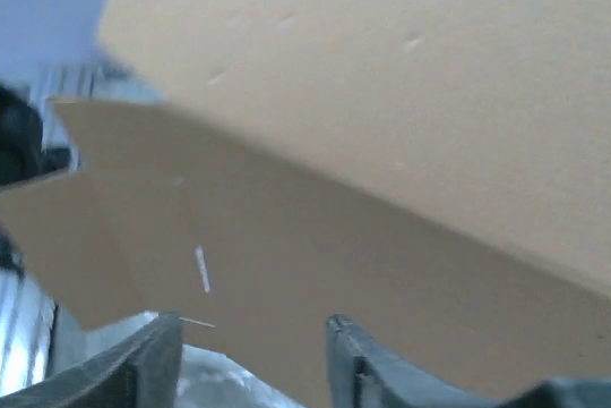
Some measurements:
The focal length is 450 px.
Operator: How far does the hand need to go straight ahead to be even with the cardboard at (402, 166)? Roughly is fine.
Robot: About 5 cm.
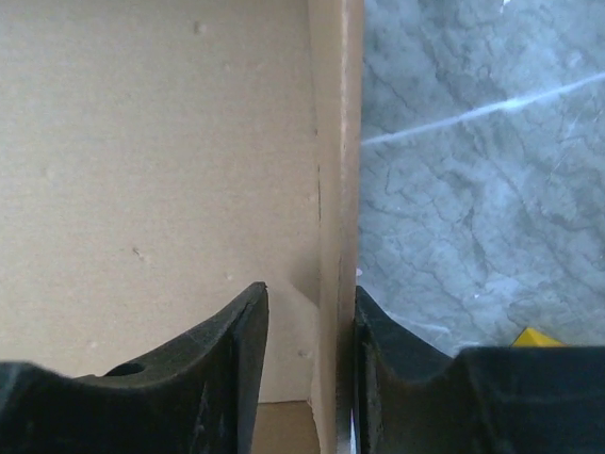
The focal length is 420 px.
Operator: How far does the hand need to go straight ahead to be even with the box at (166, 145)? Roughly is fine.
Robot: About 4 cm.
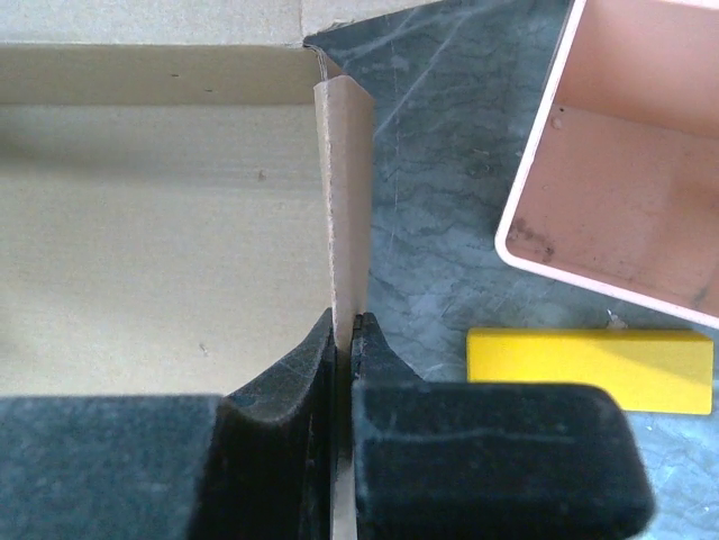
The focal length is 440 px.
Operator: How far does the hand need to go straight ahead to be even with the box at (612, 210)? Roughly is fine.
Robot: About 4 cm.
